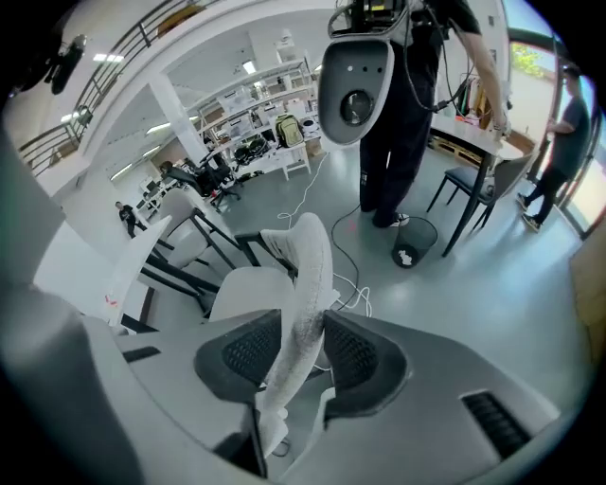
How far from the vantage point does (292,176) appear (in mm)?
2190

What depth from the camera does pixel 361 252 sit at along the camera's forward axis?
3.611 feet

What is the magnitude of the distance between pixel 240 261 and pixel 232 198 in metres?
1.471

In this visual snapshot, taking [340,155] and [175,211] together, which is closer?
[175,211]

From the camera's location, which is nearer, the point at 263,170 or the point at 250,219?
the point at 250,219

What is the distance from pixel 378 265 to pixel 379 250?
0.138 metres

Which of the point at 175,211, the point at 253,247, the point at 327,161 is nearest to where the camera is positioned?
the point at 175,211

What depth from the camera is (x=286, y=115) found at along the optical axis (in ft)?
5.178

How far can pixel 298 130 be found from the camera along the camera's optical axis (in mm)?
1658

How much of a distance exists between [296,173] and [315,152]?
84.8cm

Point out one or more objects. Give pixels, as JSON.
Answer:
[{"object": "backrest", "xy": [309, 276]}]

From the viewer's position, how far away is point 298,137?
1717 mm

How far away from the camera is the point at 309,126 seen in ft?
6.900

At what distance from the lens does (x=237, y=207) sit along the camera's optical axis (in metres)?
2.033

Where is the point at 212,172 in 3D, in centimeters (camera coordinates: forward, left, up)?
(179.4, 132.7, 100.3)

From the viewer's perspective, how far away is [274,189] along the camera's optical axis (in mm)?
2062

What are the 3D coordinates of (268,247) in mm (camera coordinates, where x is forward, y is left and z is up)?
(504, 122, -25)

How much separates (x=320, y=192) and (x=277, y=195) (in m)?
0.603
